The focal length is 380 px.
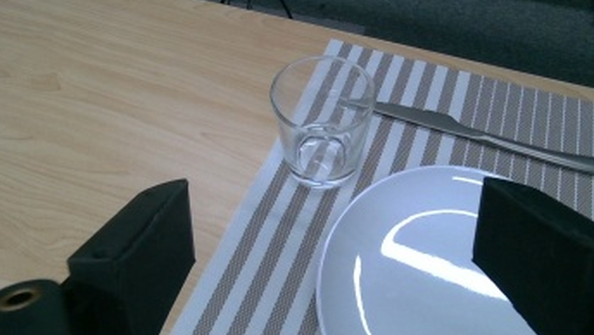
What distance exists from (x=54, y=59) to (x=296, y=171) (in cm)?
32.0

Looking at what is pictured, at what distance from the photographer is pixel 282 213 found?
306 mm

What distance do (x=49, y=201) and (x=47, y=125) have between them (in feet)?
0.298

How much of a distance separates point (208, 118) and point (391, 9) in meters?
1.345

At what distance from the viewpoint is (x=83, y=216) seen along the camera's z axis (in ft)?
1.030

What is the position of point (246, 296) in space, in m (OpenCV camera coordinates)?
(-0.037, 0.094, 0.272)

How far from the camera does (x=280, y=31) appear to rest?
42.9 cm

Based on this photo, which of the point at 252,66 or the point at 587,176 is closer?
the point at 587,176

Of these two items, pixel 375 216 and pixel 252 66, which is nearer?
pixel 375 216

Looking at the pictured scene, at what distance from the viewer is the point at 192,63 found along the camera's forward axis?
1.337ft

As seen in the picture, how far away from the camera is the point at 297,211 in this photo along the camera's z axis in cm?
30.6

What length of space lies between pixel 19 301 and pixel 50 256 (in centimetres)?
28.4

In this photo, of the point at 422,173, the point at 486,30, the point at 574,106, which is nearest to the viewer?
the point at 422,173

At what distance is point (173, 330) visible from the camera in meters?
0.261

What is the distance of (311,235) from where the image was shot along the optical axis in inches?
11.58

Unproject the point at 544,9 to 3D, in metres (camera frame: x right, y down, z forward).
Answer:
(0.964, -0.615, 1.446)

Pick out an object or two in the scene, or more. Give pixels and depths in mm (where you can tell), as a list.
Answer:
- knife (496, 142): 325 mm
- table (66, 95): 390 mm
- mat (282, 268): 281 mm
- glass (322, 121)
- white plate (418, 309): 258 mm

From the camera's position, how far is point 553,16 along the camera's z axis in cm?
141.9
